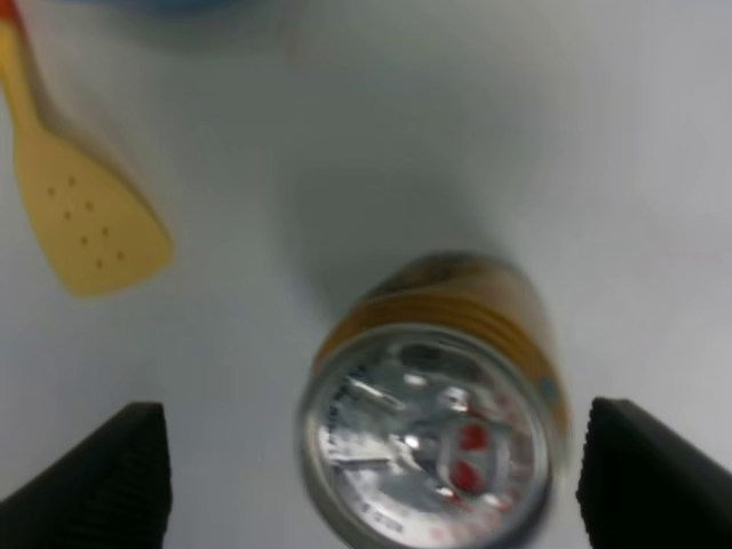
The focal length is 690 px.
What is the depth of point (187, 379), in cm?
25.2
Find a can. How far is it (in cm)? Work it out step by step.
Position in the image: (432, 420)
Endpoints: (302, 400), (564, 400)
Size in pixels = 564 − 302 = 262 px
Actual size ≈ 5.9 cm
Distance from the camera = focal length × actual size ÷ size in pixels = 690 × 5.9 ÷ 262 = 15.5 cm
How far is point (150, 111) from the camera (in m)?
0.24
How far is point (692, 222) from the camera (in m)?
0.21
